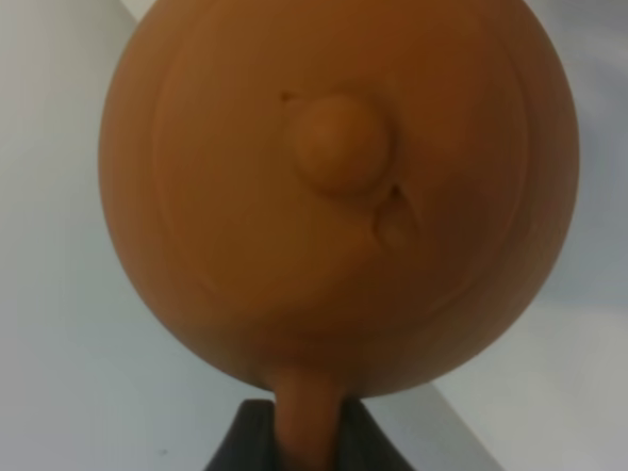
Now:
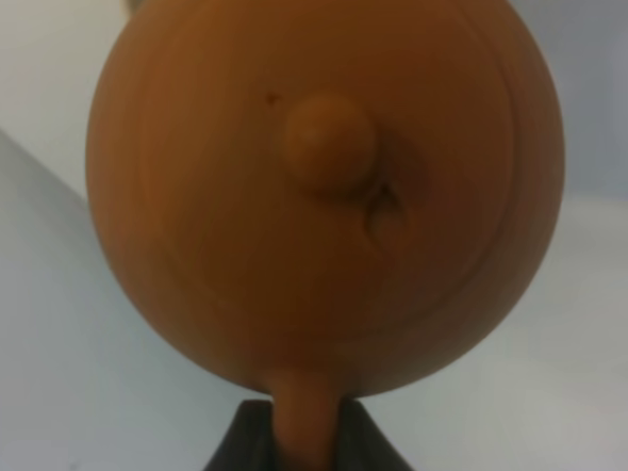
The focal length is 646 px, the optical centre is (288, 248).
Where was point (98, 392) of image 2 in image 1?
[181, 360]
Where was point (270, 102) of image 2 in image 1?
moved
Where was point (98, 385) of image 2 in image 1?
[183, 351]
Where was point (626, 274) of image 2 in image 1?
out of view
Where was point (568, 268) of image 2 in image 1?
out of view
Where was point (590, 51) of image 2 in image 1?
out of view
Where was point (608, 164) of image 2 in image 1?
out of view
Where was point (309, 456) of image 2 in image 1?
moved
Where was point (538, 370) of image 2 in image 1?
out of view
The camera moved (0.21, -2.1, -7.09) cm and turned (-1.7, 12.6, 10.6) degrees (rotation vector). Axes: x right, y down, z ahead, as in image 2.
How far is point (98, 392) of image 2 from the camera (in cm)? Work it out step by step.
In image 1: (181, 360)
Lens distortion: small
Corrected for the turn = (181, 360) rotated by (1.7, -12.6, -10.6) degrees = (51, 379)
Parallax in x = 51 - 98 = -47 px
Pixels from centre = 51 - 288 = -237 px
Depth = (focal length × move right - pixels from centre × move ahead) / parallax = (646 × 0.21 - (-237) × (-7.09)) / (-47) = (135.66 - 1680.33) / (-47) = -1544.67 / (-47) = 32.9 cm
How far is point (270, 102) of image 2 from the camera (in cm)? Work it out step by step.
In image 1: it moved, so can't triangulate
Depth ≈ 8.8 cm
